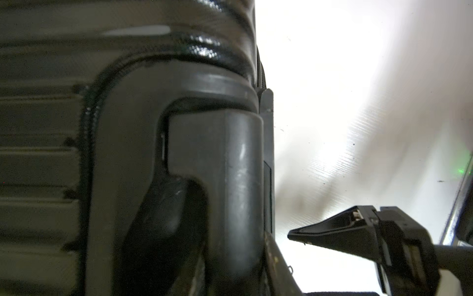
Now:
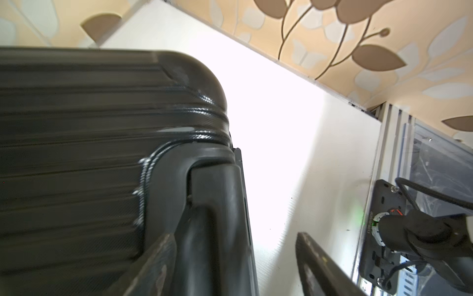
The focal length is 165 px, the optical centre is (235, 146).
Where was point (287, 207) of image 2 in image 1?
[348, 157]
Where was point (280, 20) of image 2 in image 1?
out of view
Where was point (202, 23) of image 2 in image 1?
out of view
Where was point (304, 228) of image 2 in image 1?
[372, 184]
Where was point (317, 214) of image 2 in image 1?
[392, 162]
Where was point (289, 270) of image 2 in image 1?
hidden
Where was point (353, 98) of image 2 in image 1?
out of view
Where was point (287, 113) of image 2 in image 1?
[346, 24]
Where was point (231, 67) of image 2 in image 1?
out of view
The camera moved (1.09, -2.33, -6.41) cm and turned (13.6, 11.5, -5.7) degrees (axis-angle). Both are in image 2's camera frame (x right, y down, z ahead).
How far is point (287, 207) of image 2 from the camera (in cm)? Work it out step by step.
Match in image 1: (348, 157)
Lens distortion: small
With the camera's turn undone = (348, 157) rotated by (-13.6, -11.5, 5.7) degrees = (305, 204)
Disparity in x = 305 - 287 = 18 px
Pixels from centre = 305 - 235 = 70 px
Depth = (focal length · move right - pixels from centre · move ahead) / disparity = (165 · 1.09 - 70 · (-6.41)) / 18 = (179.85 - (-448.7)) / 18 = 628.55 / 18 = 34.9 cm
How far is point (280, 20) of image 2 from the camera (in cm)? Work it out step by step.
Match in image 1: out of view, so can't triangulate
Depth by eye ≈ 42.9 cm
